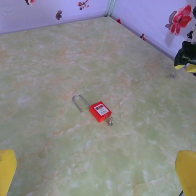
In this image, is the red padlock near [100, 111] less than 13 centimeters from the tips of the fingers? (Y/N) N
